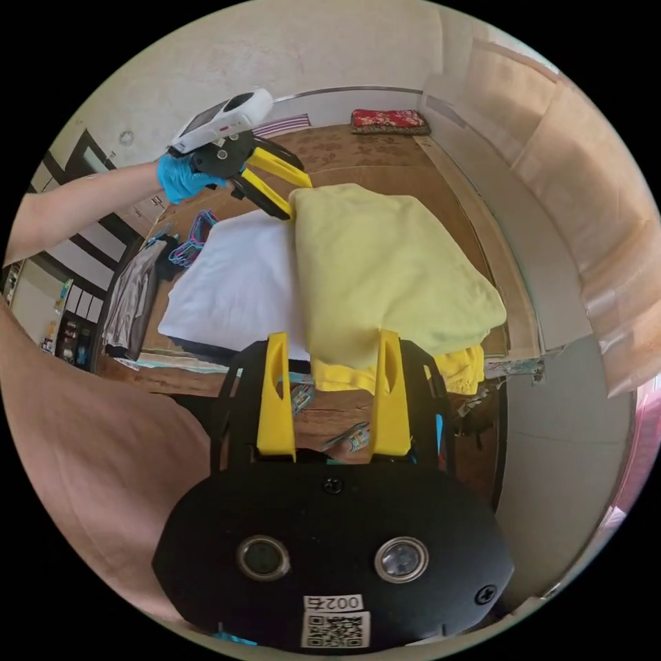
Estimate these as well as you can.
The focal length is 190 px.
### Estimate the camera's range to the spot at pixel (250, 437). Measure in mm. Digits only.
60

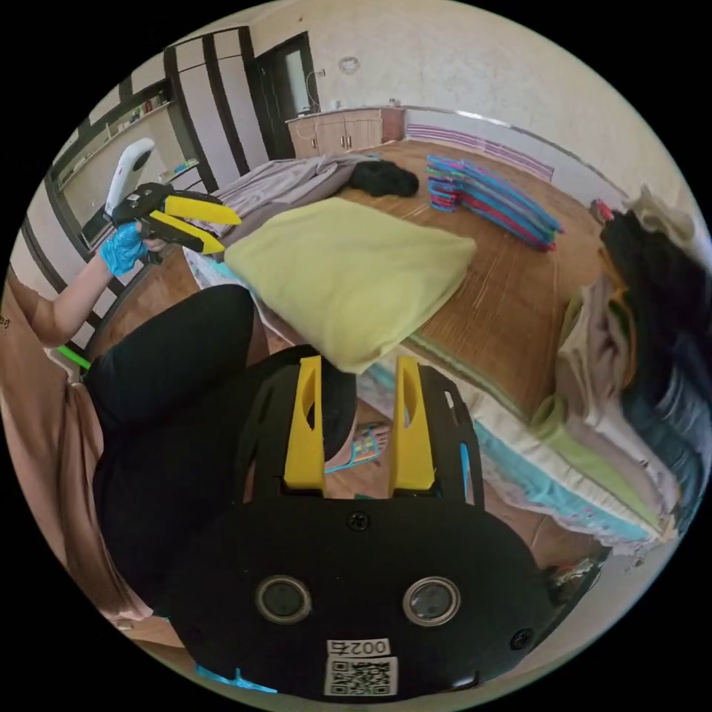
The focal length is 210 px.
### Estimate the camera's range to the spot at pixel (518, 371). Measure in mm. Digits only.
253

